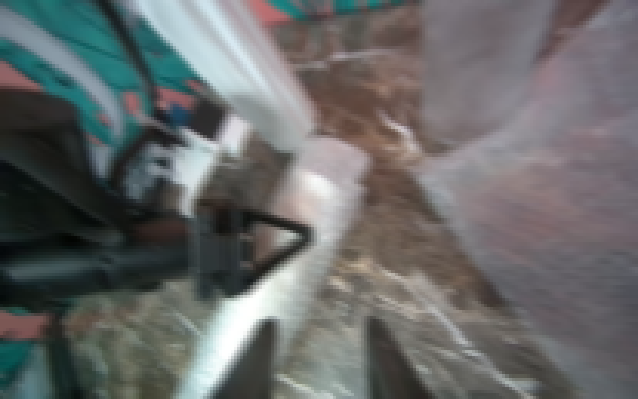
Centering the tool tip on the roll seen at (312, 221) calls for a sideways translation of 0.2 in to the left.
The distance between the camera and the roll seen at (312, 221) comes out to 8.3 in.
